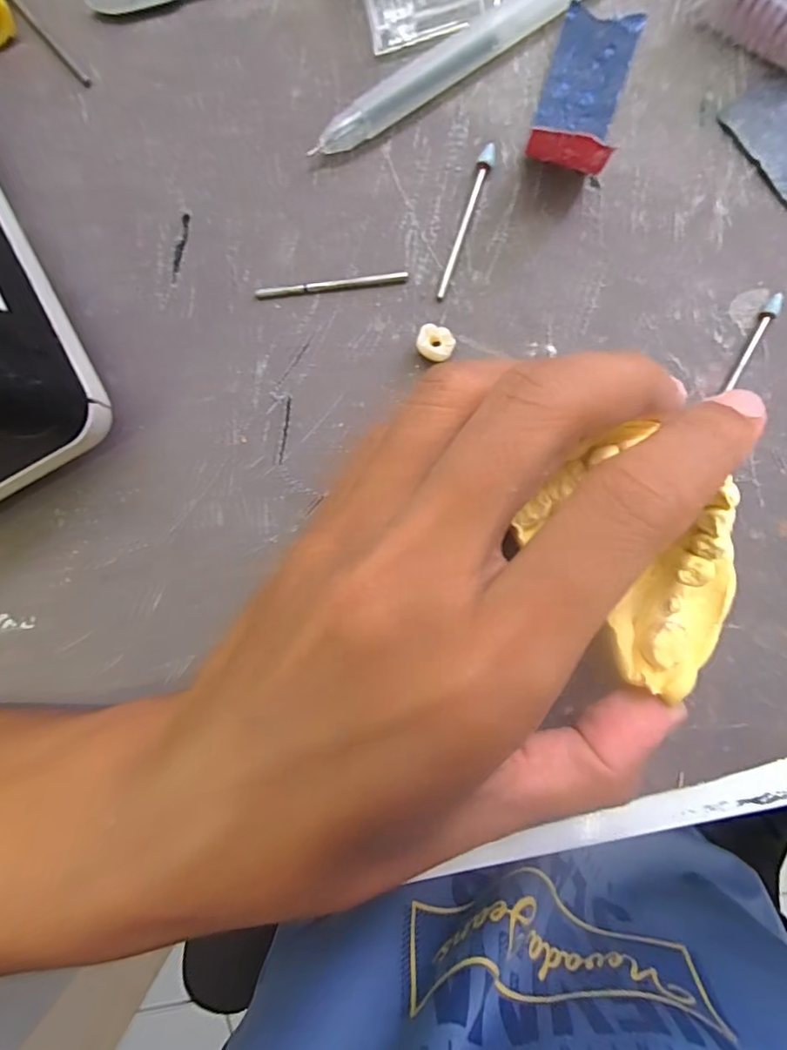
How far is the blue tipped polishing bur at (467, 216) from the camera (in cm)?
14.3
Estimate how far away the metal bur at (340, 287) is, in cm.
14.6
